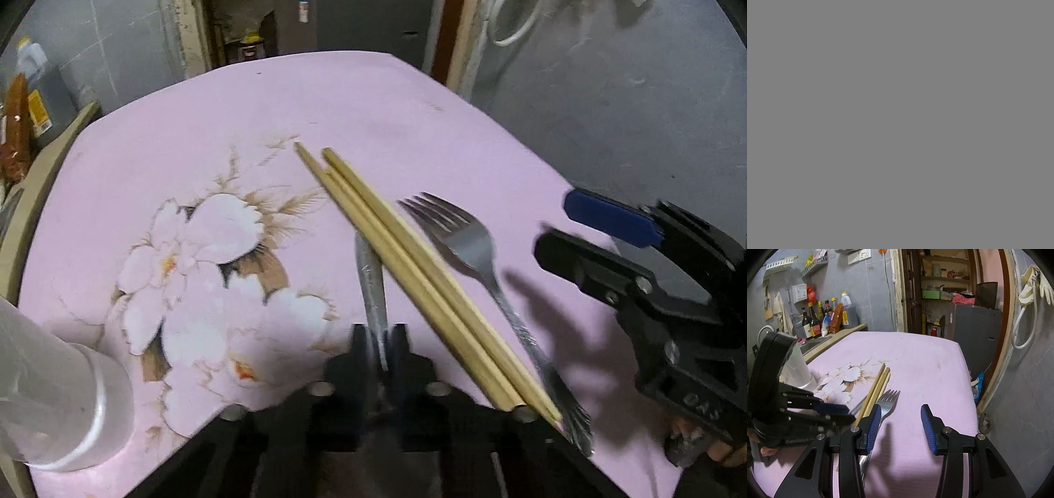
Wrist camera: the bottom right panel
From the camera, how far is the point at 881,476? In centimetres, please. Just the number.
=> 9.4
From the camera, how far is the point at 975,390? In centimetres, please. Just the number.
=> 92.5
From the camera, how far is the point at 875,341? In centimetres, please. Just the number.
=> 39.0
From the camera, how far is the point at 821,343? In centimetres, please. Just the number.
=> 49.3
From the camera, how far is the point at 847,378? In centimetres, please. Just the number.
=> 24.1
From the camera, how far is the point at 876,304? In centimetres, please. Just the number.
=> 60.6
